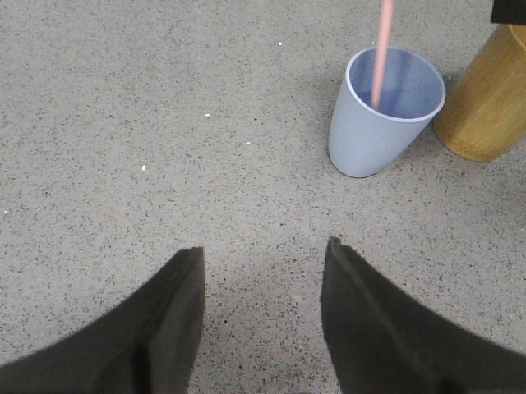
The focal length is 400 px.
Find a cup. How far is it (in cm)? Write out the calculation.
Pixel: (362, 139)
Opposite edges: (331, 160), (419, 56)
Apparent span = √((419 − 331)² + (160 − 56)²) = 136 px
Actual span ≈ 11.5 cm
Depth = focal length × actual span ÷ apparent span = 400 × 11.5 ÷ 136 = 33.8 cm
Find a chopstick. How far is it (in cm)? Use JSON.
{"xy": [380, 57], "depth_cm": 31.3}
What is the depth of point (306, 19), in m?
0.501
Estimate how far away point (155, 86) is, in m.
0.421
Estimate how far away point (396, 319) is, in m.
0.076
